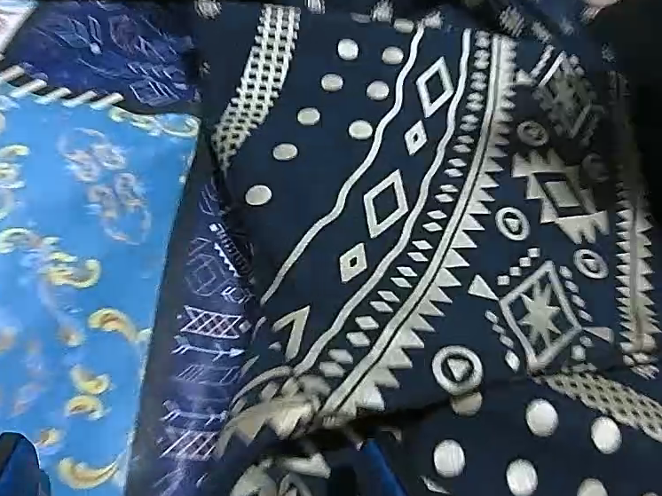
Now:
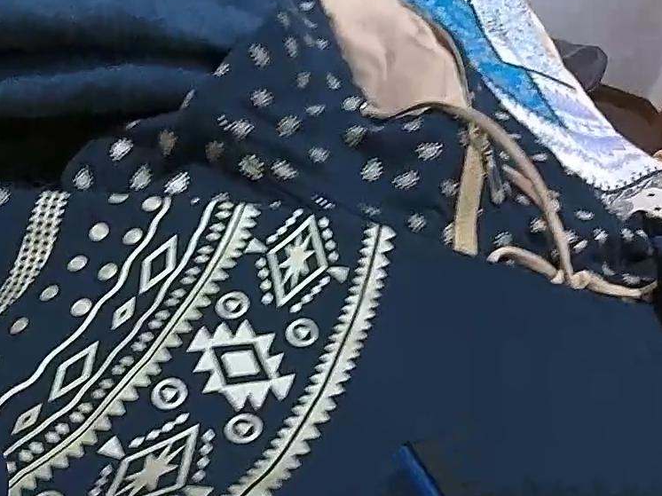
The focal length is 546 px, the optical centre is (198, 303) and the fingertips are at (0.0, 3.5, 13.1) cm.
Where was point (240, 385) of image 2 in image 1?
[569, 218]
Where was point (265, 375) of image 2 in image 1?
[585, 209]
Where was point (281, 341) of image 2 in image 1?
[584, 174]
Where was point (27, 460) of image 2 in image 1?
[386, 311]
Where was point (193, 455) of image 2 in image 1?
[565, 293]
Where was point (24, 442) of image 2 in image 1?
[368, 290]
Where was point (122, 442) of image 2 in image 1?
[488, 281]
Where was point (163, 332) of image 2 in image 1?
[476, 157]
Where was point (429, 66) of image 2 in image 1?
out of view
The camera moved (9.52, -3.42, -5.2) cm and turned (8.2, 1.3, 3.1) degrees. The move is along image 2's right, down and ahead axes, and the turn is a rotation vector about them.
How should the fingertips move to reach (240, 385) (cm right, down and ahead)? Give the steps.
Match in image 1: (569, 218)
Lens distortion: too large to triangulate
Estimated depth ≈ 19.4 cm
Right of the camera = (x - centre x) · depth / focal length = (240 - 198) · 19.4 / 546 = 1.5 cm
Down from the camera = (y - centre y) · depth / focal length = (385 - 303) · 19.4 / 546 = 2.9 cm
Offset = (right, down, depth) - fingertips = (1.5, 2.9, 19.4) - (0.0, 3.5, 13.1) = (1.5, -0.6, 6.3) cm
Between the fingers? no
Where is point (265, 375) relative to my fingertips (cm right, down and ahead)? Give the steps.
Match in image 1: (585, 209)
Lens distortion: too large to triangulate
Estimated depth ≈ 19.6 cm
Right of the camera = (x - centre x) · depth / focal length = (265 - 198) · 19.6 / 546 = 2.4 cm
Down from the camera = (y - centre y) · depth / focal length = (375 - 303) · 19.6 / 546 = 2.6 cm
Offset = (right, down, depth) - fingertips = (2.4, 2.6, 19.6) - (0.0, 3.5, 13.1) = (2.4, -0.9, 6.5) cm
Between the fingers? no
